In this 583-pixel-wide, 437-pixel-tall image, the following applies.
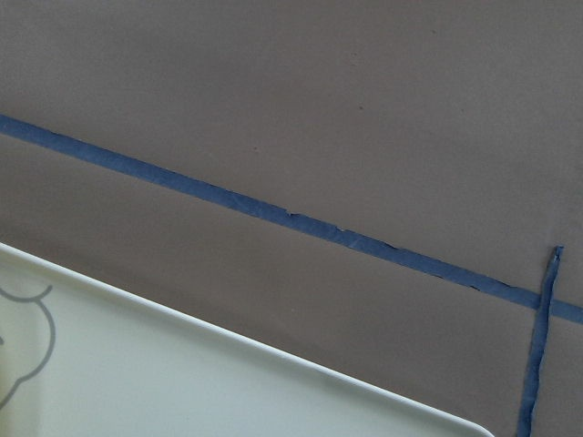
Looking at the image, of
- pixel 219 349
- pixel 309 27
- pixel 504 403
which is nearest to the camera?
pixel 219 349

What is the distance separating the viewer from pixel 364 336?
238mm

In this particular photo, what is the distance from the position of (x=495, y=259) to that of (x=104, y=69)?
0.258 m

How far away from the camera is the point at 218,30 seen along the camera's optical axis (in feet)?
0.852

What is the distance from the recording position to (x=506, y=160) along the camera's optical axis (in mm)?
273

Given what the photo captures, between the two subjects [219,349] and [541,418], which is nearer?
[219,349]

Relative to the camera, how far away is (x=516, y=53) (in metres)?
0.290

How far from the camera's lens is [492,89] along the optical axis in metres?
0.281

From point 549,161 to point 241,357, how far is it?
0.231 m

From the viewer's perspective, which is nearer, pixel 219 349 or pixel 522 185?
pixel 219 349

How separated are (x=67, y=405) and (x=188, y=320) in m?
0.070

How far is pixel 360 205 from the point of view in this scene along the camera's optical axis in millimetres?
252

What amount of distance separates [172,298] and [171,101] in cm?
11.3

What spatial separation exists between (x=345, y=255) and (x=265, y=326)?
0.199 feet

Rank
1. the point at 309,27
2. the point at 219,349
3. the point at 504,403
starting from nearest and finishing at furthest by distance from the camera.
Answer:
the point at 219,349 → the point at 504,403 → the point at 309,27

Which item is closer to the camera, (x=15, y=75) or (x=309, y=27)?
(x=15, y=75)

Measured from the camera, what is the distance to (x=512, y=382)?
246 mm

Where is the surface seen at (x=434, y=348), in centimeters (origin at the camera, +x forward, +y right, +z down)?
(24.2, 8.1, 7.3)

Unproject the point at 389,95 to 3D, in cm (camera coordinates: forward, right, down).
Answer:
(26.9, 6.2, -8.0)

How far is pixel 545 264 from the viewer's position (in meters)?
0.263

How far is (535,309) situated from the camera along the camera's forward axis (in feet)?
0.841

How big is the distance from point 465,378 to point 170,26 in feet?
0.885

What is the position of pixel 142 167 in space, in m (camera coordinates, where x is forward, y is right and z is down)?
(0.237, -0.084, -0.030)
